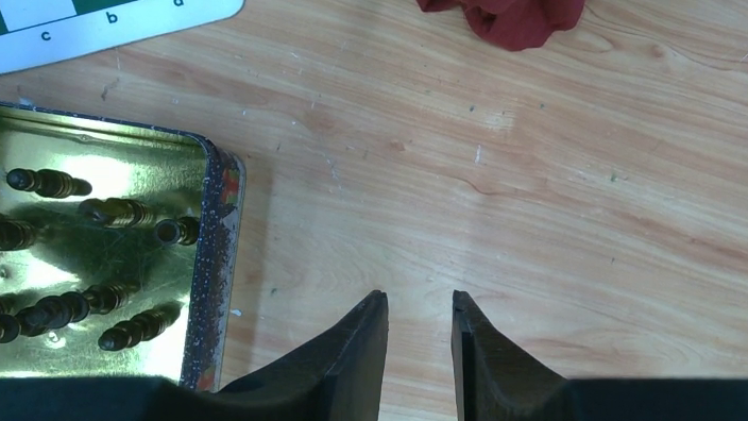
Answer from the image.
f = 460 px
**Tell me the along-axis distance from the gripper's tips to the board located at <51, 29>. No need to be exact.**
18 cm

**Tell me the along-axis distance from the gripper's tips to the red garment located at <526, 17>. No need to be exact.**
19 cm

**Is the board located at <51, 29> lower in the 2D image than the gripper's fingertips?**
No

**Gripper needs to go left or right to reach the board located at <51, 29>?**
Left

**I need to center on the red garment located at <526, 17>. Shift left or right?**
Right

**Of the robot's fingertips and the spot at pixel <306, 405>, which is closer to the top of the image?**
The robot's fingertips

